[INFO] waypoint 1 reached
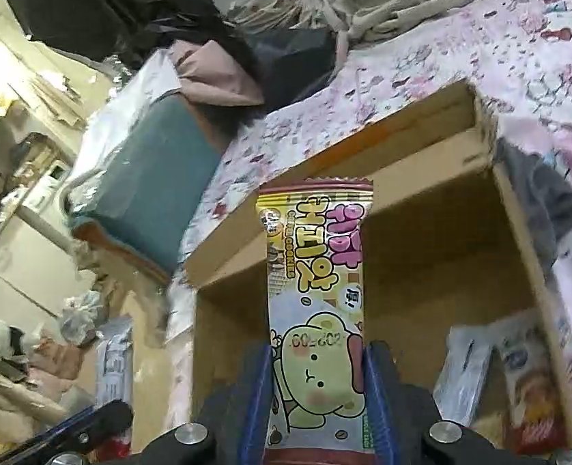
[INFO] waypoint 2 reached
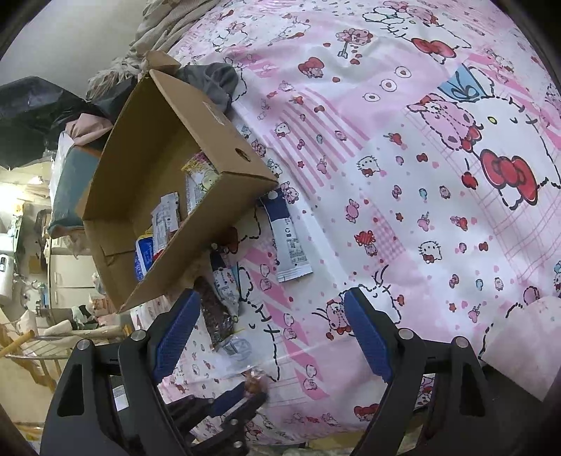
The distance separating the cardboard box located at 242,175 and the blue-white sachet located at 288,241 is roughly 0.07 m.
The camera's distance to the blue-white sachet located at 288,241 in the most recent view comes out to 0.19 m.
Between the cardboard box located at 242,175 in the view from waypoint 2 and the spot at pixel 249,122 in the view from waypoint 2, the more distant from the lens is the spot at pixel 249,122 in the view from waypoint 2.
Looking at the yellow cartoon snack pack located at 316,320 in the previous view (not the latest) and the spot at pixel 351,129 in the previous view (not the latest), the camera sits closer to the yellow cartoon snack pack located at 316,320 in the previous view (not the latest).
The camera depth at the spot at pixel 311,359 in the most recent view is 0.17 m.
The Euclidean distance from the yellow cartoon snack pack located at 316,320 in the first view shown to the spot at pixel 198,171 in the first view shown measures 0.83 m.
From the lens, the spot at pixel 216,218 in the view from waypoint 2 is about 0.19 m away.
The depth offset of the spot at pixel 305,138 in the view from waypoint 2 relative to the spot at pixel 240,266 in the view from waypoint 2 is -0.04 m.
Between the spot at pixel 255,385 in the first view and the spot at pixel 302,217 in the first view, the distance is 0.05 m.
